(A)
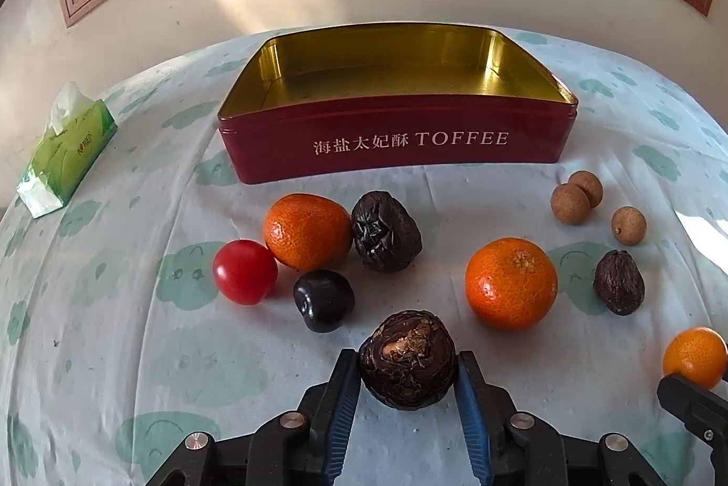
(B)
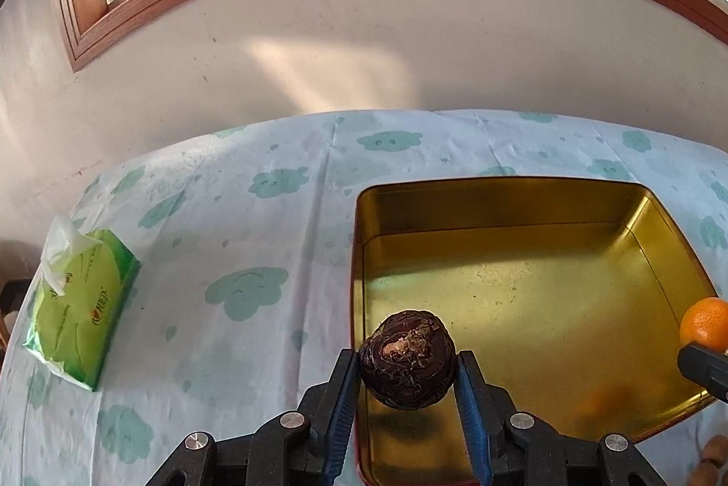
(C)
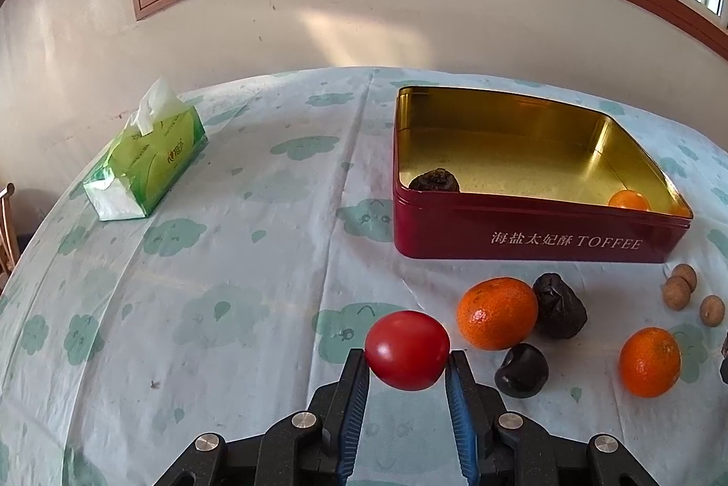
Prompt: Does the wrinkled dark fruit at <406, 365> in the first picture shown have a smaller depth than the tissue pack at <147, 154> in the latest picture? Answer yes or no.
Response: Yes

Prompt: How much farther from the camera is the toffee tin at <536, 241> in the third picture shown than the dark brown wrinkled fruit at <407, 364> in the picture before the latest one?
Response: 9.0 cm

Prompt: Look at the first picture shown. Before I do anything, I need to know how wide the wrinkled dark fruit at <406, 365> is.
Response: 3.4 cm

